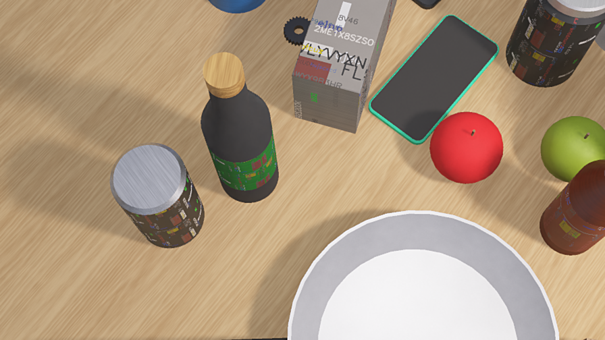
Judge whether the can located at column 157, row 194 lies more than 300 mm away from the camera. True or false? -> true
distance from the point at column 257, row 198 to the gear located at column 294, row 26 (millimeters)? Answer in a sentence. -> The straight-line distance between the point at column 257, row 198 and the gear located at column 294, row 26 is 199 mm.
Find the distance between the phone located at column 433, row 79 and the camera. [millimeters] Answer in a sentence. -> Seen from the camera, the phone located at column 433, row 79 lies at a depth of 833 mm.
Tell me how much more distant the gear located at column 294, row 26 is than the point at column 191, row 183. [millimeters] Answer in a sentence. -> Subtracting the depth of the point at column 191, row 183 from that of the gear located at column 294, row 26 gives 145 mm.
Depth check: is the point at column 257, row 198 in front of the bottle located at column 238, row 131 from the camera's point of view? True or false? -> false
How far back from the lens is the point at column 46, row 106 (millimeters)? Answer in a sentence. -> From the viewpoint of this photo, the point at column 46, row 106 is 842 mm away.
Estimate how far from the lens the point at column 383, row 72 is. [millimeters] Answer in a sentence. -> The camera is separated from the point at column 383, row 72 by 847 mm.
